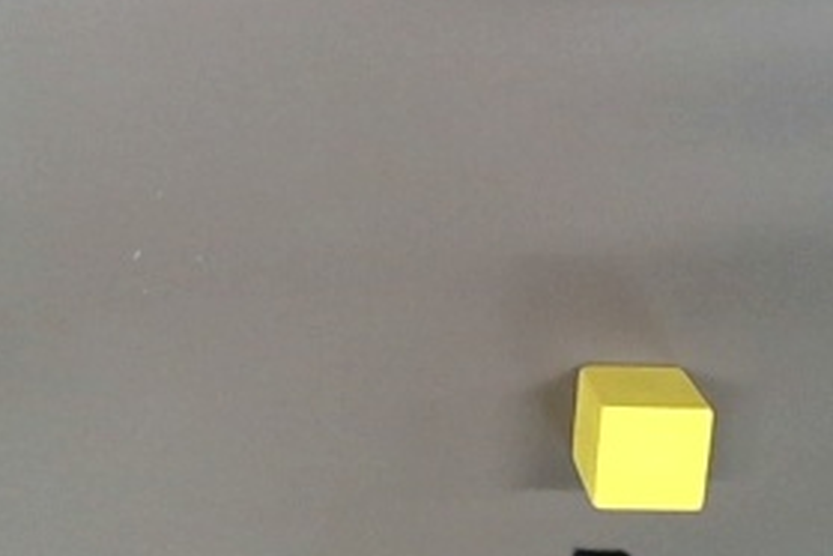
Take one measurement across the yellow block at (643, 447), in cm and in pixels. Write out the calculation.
Physical size ≈ 6.6 cm
Opposite edges: (643, 366), (643, 509)
Apparent size = 509 − 366 = 143 px
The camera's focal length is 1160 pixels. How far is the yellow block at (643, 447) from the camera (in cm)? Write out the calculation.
Depth = focal length × physical size ÷ apparent size = 1160 × 6.6 ÷ 143 = 53.5 cm
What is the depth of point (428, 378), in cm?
55.3
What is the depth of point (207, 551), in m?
0.575
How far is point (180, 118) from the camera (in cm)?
52.8
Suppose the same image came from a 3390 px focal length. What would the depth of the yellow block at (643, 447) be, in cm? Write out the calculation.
Depth = focal length × physical size ÷ apparent size = 3390 × 6.6 ÷ 143 = 156.5 cm
